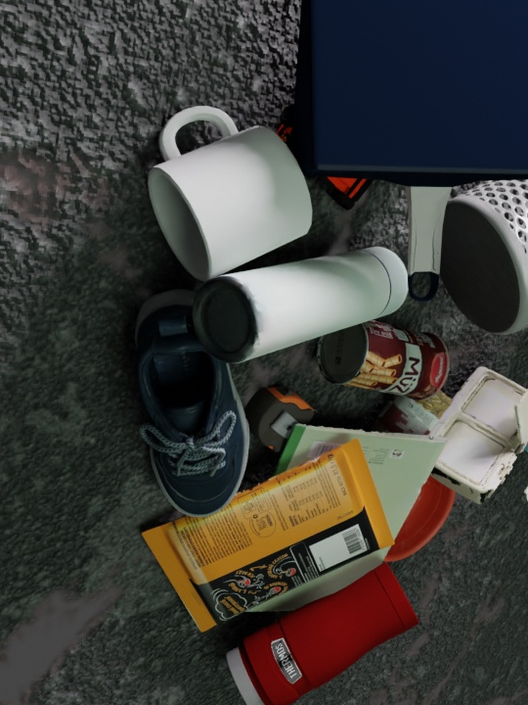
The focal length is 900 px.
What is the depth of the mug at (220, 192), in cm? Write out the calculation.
Opposite edges: (188, 107), (259, 256)
Actual size across the view ≈ 12.5 cm
Size in pixels = √((259 - 188)² + (256 - 107)²) = 165 px
Depth = focal length × actual size / size in pixels = 900 × 12.5 / 165 = 68.2 cm
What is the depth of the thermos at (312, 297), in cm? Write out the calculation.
Opposite edges: (192, 325), (407, 278)
Actual size across the view ≈ 18.3 cm
Size in pixels = √((407 - 192)² + (325 - 278)²) = 220 px
Depth = focal length × actual size / size in pixels = 900 × 18.3 / 220 = 74.9 cm
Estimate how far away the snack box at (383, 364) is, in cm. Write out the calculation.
Opposite edges: (317, 344), (448, 370)
Actual size across the view ≈ 13.3 cm
Size in pixels = √((448 - 317)² + (370 - 344)²) = 134 px
Depth = focal length × actual size / size in pixels = 900 × 13.3 / 134 = 89.3 cm
